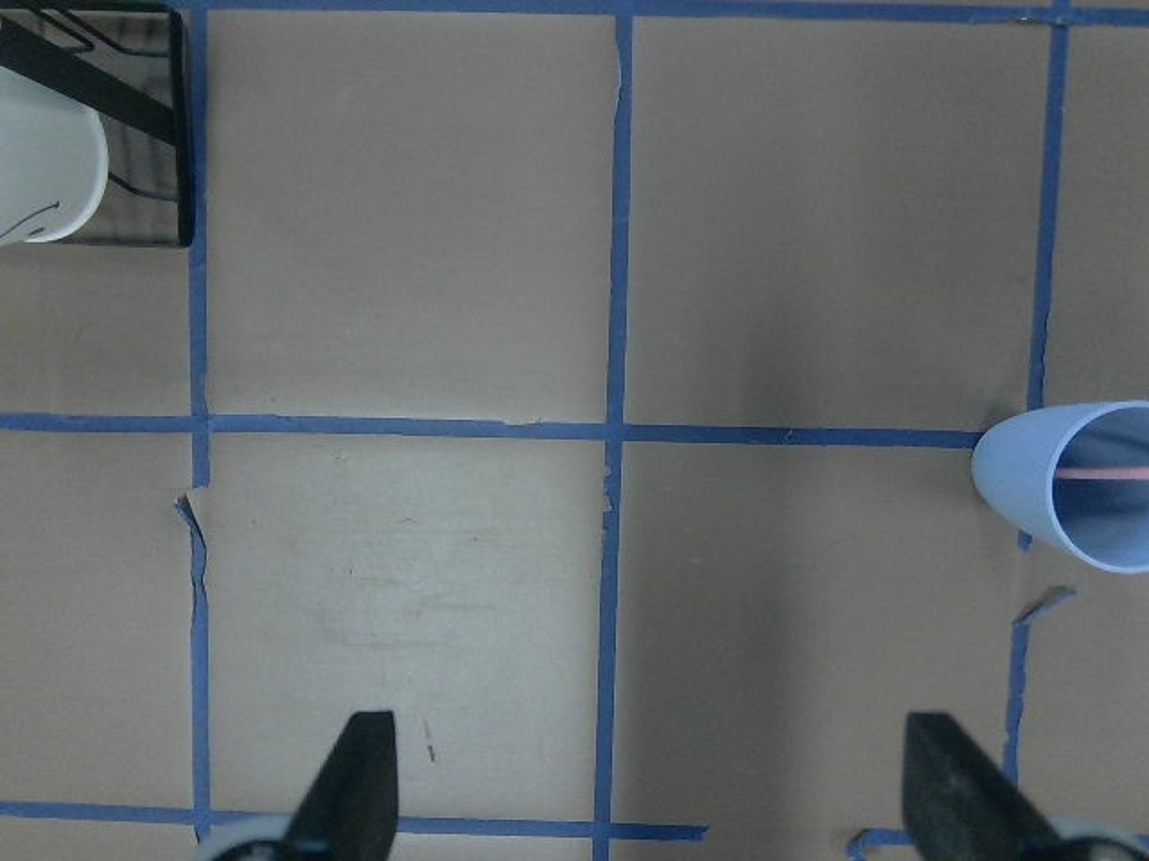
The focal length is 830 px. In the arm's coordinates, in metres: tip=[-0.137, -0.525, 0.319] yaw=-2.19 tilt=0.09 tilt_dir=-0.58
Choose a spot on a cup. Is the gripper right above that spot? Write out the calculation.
Cup: pixel (1074, 485)
Spot straight below the gripper: (608, 521)
Offset right in the picture ≈ 0.266 m
Offset up in the picture ≈ 0.016 m
Picture right, in the arm's axes = (cos(yaw), sin(yaw)) = (cos(-2.19), sin(-2.19)) = (-0.580, -0.814)
Picture up, in the arm's axes = (-sin(yaw), cos(yaw)) = (0.814, -0.580)
Move = offset right × picture right + offset up × picture up = 0.266 × (-0.580, -0.814) + 0.016 × (0.814, -0.580) = (-0.141, -0.226) m
New position = tip + move = (-0.137, -0.525) + (-0.141, -0.226) = (-0.278, -0.751) m
Distance to move = √((-0.141)² + (-0.226)²) = 0.266 m
Lined up (within 0.02 m)? 0.266 ≥ 0.02, so no
